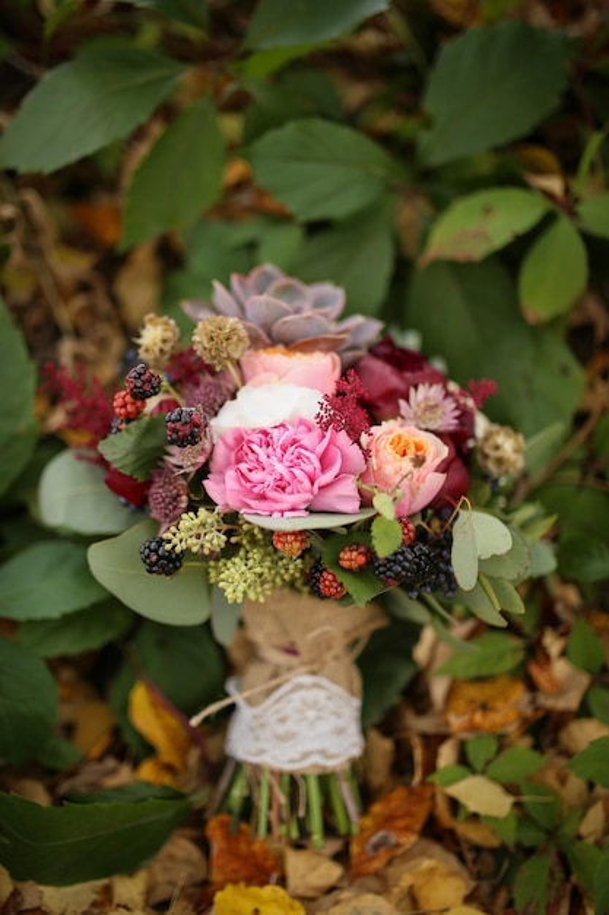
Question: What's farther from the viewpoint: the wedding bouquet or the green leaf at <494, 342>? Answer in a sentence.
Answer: Between the wedding bouquet and the green leaf at <494, 342>, the greater distance from the camera belongs to the green leaf.

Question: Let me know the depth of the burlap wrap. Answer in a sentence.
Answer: The range from the camera to the burlap wrap is 750 mm.

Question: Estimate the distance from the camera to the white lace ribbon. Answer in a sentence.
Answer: In this image, the depth of the white lace ribbon is roughly 750 mm.

